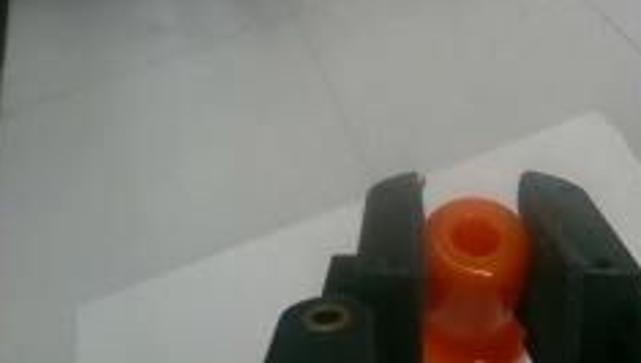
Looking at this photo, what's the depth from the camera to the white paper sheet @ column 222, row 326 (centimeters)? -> Roughly 14.7 centimeters from the viewpoint.
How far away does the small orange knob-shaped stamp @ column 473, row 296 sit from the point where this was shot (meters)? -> Depth: 0.079 meters.
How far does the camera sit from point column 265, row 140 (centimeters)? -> I'd say 18.4 centimeters.
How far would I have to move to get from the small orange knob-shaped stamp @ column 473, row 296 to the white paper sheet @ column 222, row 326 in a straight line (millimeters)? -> roughly 83 millimeters
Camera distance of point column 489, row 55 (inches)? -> Approximately 7.3 inches.
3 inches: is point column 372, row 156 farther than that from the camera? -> Yes
